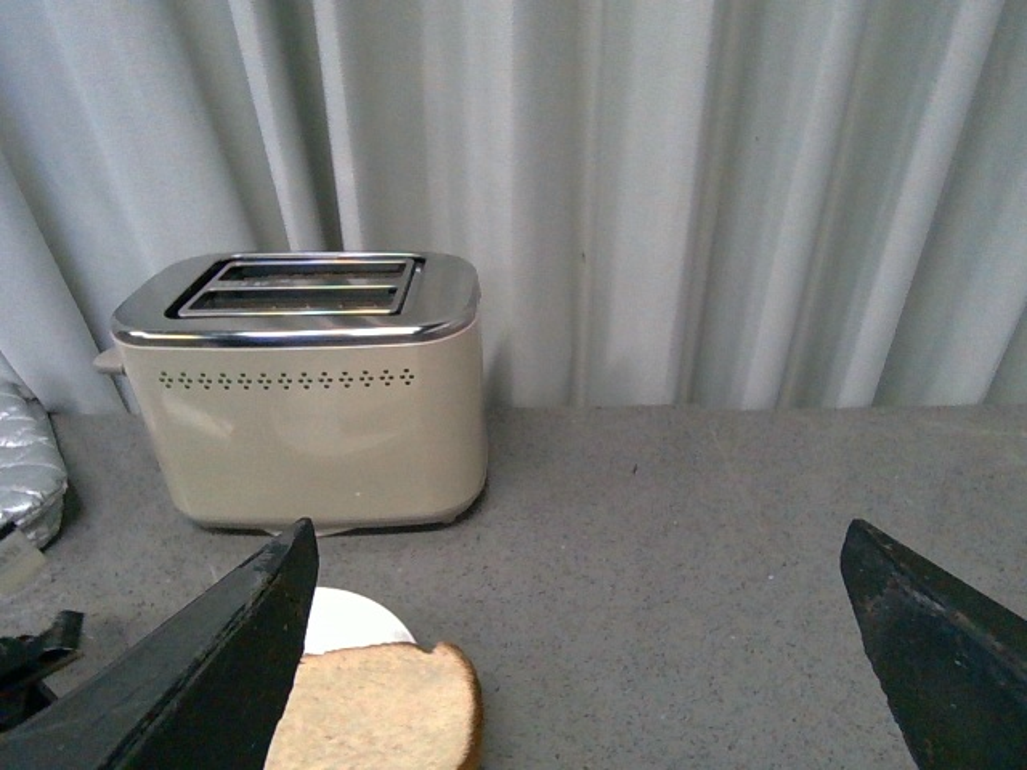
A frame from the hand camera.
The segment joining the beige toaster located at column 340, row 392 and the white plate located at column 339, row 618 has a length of 15.1 centimeters.
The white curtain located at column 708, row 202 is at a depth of 59.5 centimeters.
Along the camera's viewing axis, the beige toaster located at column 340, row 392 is 43.0 centimeters out.
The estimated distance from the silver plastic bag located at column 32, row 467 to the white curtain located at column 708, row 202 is 62.9 centimeters.
